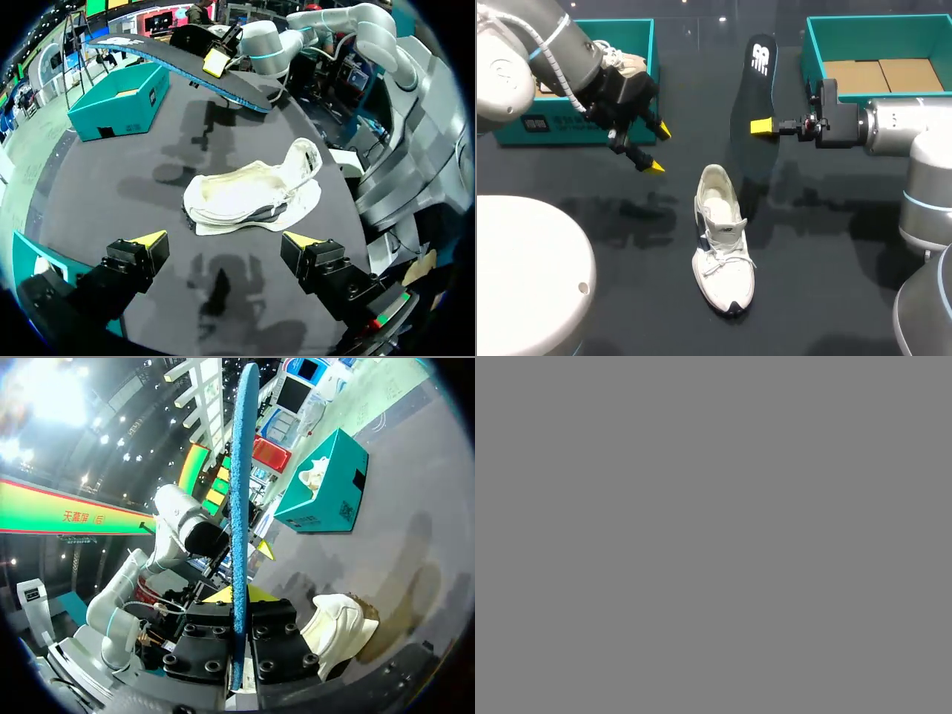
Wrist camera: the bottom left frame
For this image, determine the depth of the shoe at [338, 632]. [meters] 0.144 m
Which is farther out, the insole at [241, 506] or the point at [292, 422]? the point at [292, 422]
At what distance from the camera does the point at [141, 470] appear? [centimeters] 519.9 cm
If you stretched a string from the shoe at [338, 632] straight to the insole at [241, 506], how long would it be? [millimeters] 211 mm
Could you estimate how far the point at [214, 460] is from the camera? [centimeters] 788.2 cm
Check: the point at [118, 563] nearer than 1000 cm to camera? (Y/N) Y
